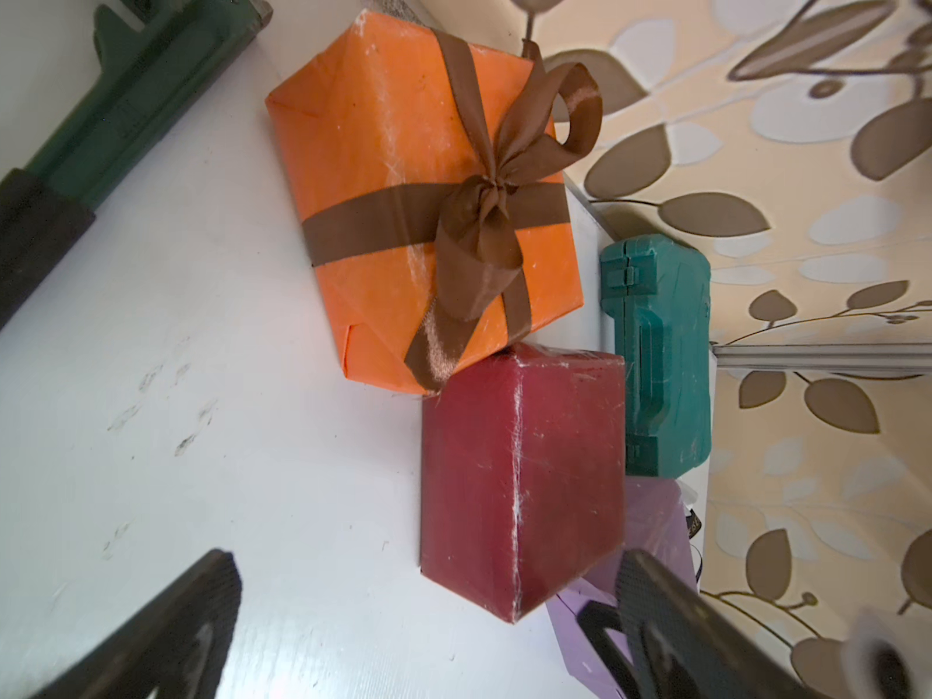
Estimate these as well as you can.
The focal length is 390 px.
| the brown bow at column 481, row 205 from gripper fingertips | 0.126m |
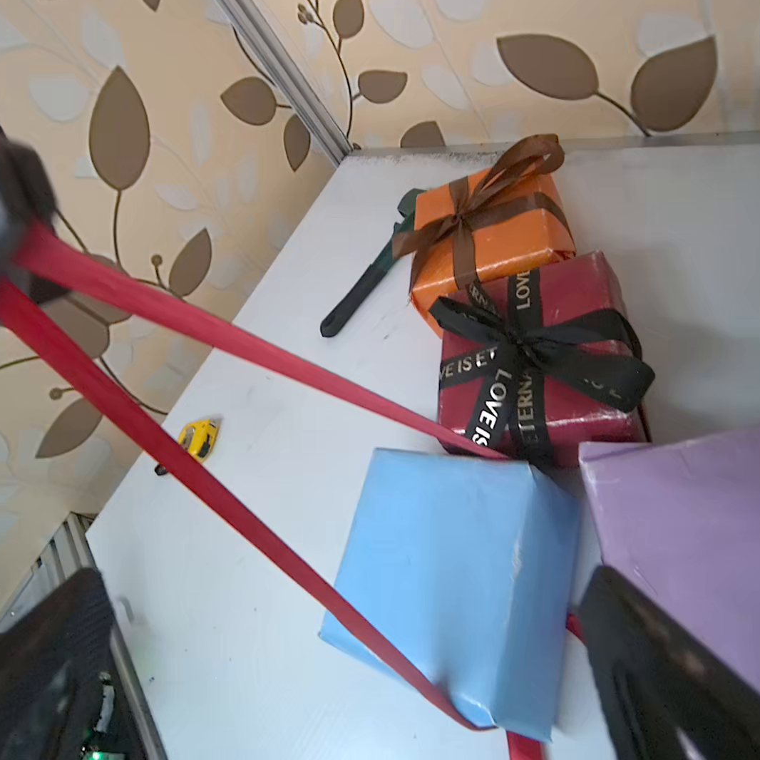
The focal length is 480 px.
| the dark red box at column 574, row 298 from gripper fingertips | 0.324m |
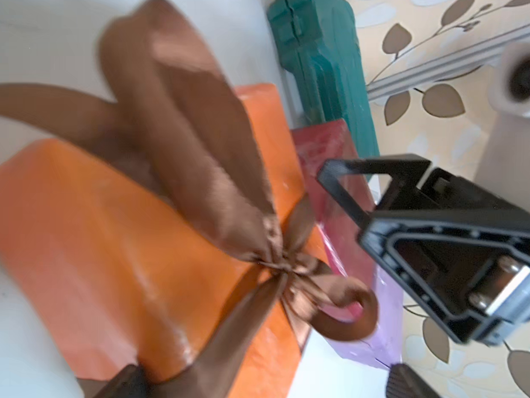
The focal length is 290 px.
| the tied brown ribbon bow at column 281, row 262 from gripper fingertips | 0.058m |
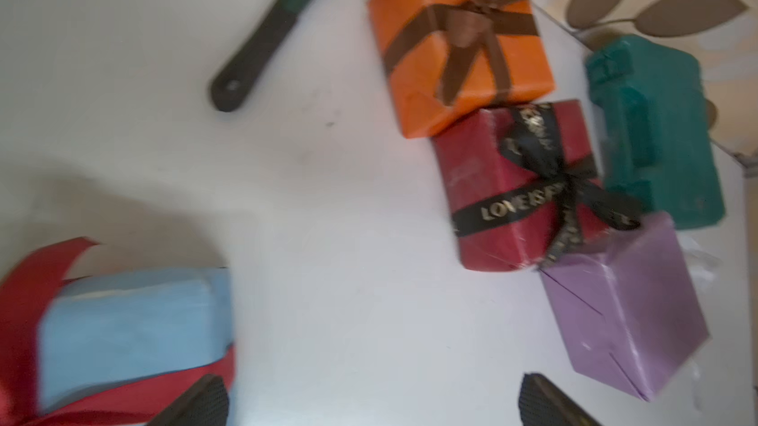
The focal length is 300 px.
| the light blue box at column 129, row 324 from gripper fingertips | 0.126m |
